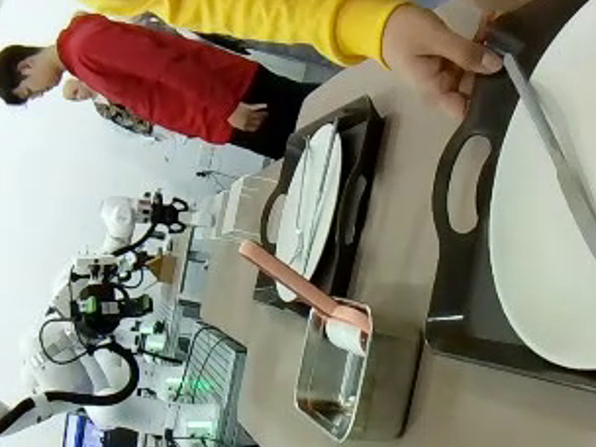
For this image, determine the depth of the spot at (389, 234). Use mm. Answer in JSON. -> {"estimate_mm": 759}
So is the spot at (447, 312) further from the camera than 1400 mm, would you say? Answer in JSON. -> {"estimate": false}
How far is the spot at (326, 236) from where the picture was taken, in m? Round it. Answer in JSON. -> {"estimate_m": 0.90}
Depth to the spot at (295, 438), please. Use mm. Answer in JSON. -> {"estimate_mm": 905}
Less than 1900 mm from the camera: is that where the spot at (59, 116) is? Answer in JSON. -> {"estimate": false}
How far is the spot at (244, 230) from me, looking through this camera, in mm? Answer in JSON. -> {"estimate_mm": 2206}
